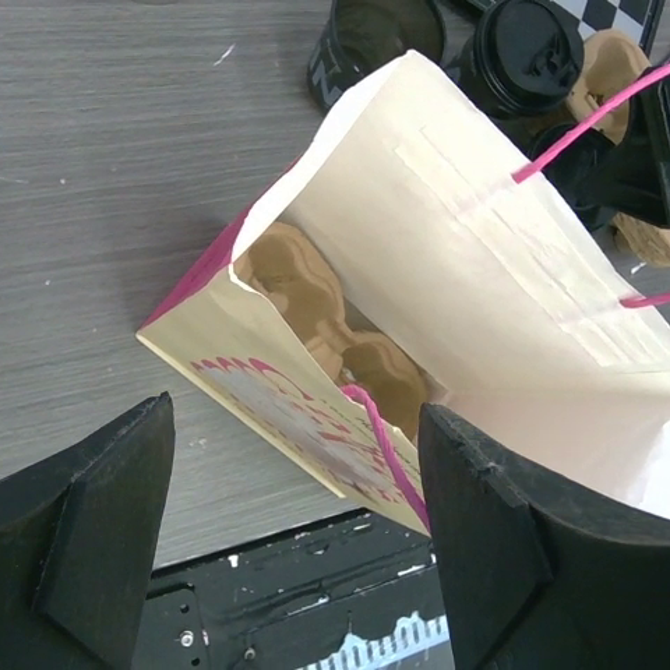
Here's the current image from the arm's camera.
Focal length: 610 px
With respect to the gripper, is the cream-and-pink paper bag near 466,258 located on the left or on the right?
right
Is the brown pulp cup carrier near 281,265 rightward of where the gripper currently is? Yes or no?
No.
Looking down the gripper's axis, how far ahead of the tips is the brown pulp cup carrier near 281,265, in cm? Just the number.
21.1
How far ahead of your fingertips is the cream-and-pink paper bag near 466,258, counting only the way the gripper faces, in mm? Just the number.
139
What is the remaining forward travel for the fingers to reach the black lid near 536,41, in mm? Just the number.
372
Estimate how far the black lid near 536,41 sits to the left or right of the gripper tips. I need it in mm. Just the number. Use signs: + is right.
175
